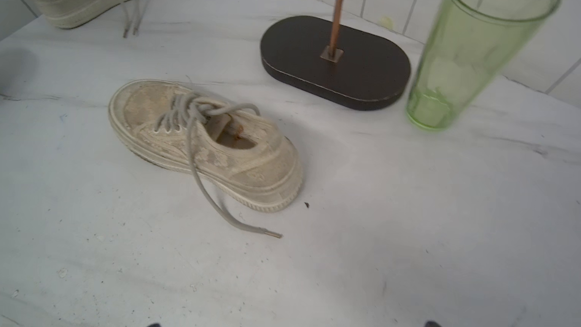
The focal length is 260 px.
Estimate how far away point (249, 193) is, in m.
0.268
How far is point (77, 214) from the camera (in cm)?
29.6
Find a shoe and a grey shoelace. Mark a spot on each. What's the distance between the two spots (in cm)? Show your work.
Shoe: at (238, 152), depth ≈ 23.5 cm
Grey shoelace: at (188, 111), depth ≈ 25.4 cm
Difference in the image plane ≈ 6.8 cm
Depth difference = 25.4 − 23.5 = 1.9 cm
Straight-line distance = √(difference in the image plane² + depth difference²) = √(6.8² + 1.9²) = 7.1 cm
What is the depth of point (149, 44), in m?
0.419
